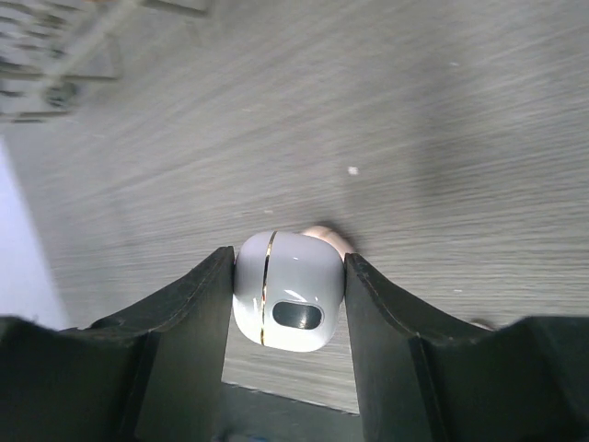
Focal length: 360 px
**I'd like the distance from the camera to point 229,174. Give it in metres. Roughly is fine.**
0.29 m.

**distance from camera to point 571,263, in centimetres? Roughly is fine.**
18 cm.

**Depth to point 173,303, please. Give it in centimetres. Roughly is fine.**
9 cm.

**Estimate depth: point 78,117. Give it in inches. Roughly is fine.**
16 in.

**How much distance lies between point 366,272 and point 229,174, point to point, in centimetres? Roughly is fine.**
20 cm.

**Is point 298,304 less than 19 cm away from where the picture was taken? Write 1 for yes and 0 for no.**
1

